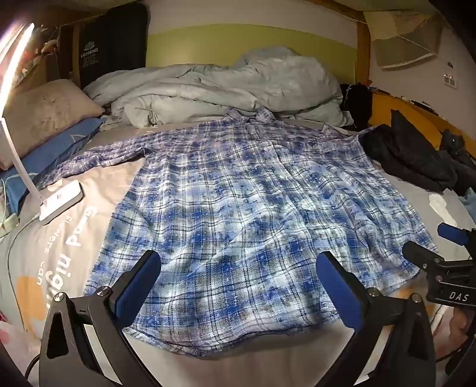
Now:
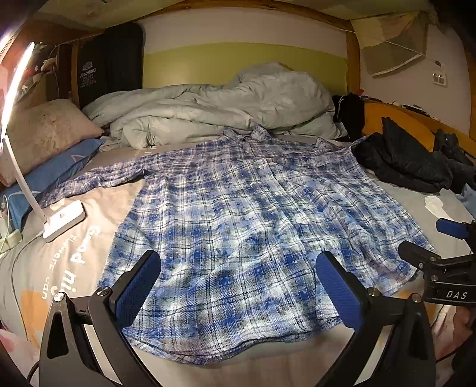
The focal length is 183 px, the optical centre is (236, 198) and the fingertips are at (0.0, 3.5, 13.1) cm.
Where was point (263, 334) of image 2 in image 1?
[266, 326]
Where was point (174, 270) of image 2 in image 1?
[173, 253]
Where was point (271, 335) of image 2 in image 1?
[274, 327]
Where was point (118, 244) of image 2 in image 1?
[115, 226]
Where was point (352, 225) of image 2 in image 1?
[358, 215]
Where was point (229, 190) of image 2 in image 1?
[232, 171]
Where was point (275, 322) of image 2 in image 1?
[279, 314]
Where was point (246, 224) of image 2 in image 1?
[250, 207]
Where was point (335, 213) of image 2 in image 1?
[341, 201]
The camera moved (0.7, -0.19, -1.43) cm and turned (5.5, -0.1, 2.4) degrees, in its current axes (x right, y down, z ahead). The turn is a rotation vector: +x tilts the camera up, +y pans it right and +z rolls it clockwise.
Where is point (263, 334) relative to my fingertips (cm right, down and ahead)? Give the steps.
Same point in image 1: (266, 326)
Lens distortion: too large to triangulate
Estimated depth ~ 13.7 cm
Right of the camera ~ 2.5 cm
Down from the camera ~ 12.9 cm
Offset = (right, down, depth) - fingertips = (2.5, 12.9, 13.7) - (0.0, 3.5, 13.1) = (2.5, 9.4, 0.6) cm
Between the fingers? no
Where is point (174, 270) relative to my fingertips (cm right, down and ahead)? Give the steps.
Same point in image 1: (173, 253)
Lens distortion: too large to triangulate
Estimated depth ~ 22.7 cm
Right of the camera ~ -8.4 cm
Down from the camera ~ 9.8 cm
Offset = (right, down, depth) - fingertips = (-8.4, 9.8, 22.7) - (0.0, 3.5, 13.1) = (-8.4, 6.3, 9.6) cm
Between the fingers? no
